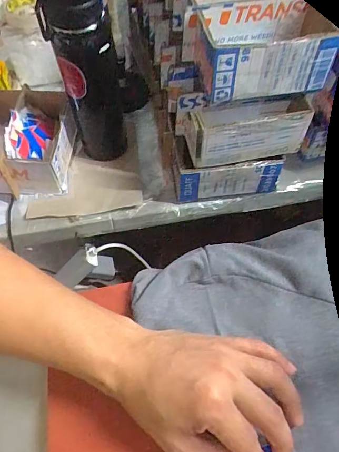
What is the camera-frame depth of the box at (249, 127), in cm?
47.8
